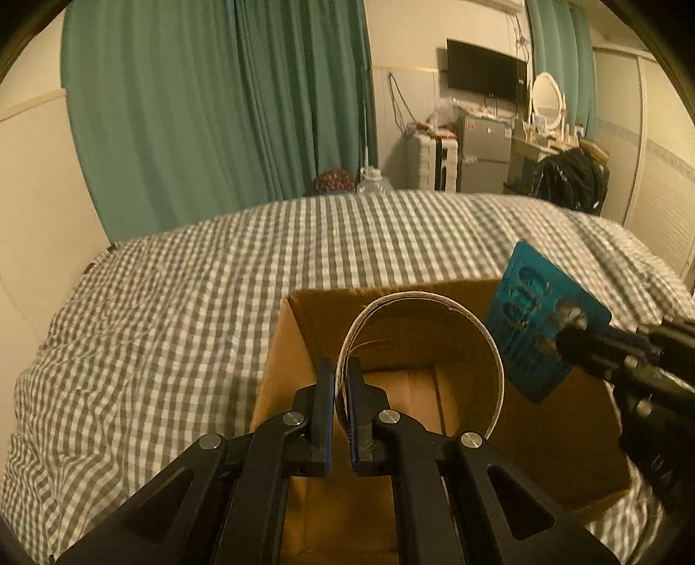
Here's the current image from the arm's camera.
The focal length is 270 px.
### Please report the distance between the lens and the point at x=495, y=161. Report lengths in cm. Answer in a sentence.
From where the picture was taken, the point at x=495, y=161 is about 144.9 cm away.

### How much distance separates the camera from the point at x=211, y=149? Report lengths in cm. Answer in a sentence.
The distance from the camera to the point at x=211, y=149 is 111.8 cm.

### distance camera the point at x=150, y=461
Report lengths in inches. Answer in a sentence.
The point at x=150, y=461 appears at a camera distance of 7.2 in.

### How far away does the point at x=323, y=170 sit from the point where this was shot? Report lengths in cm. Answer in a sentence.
From the viewpoint of this photo, the point at x=323, y=170 is 206.2 cm away.

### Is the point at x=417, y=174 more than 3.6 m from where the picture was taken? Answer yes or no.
No

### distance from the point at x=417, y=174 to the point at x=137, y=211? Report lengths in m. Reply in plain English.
Straight-line distance, the point at x=417, y=174 to the point at x=137, y=211: 1.602 m.

